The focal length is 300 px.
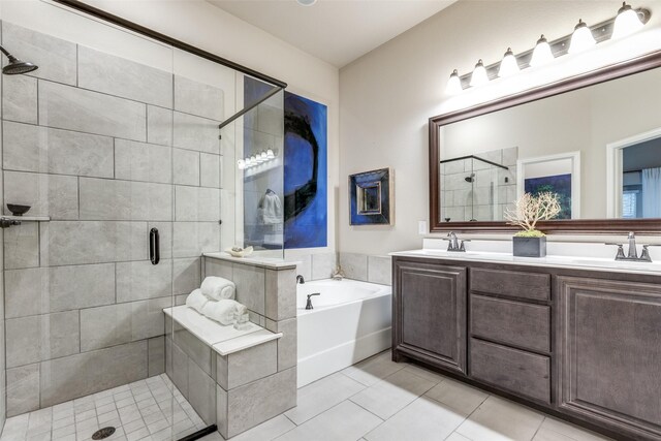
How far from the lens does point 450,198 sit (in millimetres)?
2574

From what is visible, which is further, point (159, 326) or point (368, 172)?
point (368, 172)

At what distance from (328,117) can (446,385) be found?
2880 mm

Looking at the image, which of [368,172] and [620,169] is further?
[368,172]

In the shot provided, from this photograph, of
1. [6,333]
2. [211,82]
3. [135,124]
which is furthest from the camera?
[211,82]

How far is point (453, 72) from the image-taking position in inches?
97.3

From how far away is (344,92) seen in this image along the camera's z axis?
11.6 ft

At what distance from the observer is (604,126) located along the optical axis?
6.08 ft

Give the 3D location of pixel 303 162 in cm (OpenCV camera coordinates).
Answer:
(-29, -62, 322)

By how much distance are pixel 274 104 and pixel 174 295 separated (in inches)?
70.6

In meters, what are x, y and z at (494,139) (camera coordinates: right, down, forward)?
(1.28, -0.63, 2.35)

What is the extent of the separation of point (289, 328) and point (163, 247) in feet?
3.75

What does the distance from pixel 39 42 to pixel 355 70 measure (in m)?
2.68

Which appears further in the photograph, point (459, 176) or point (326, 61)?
point (326, 61)

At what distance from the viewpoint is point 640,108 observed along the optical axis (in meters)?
1.74

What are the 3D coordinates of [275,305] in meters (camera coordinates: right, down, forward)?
(-0.32, 0.50, 1.76)

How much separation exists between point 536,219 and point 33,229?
3.13 m

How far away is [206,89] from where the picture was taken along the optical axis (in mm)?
2420

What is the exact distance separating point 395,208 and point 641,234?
5.72 feet

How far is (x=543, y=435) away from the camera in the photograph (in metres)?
1.56

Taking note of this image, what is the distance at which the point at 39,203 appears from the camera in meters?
1.73

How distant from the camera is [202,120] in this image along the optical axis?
2414 mm

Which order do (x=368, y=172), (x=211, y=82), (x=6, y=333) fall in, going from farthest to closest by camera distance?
(x=368, y=172)
(x=211, y=82)
(x=6, y=333)
